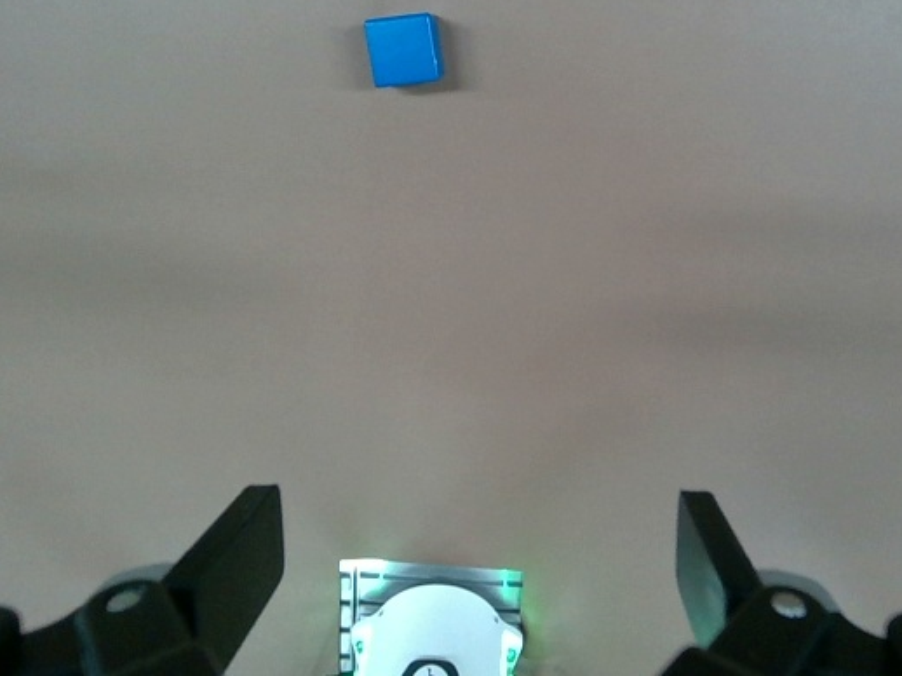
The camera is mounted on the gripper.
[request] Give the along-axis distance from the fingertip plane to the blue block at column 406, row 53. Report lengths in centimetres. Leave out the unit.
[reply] 36.3
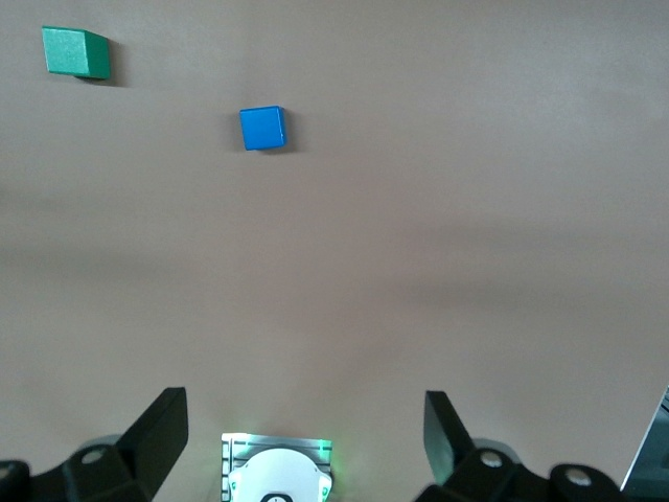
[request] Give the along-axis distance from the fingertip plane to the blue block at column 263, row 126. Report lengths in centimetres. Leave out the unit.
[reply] 36.4
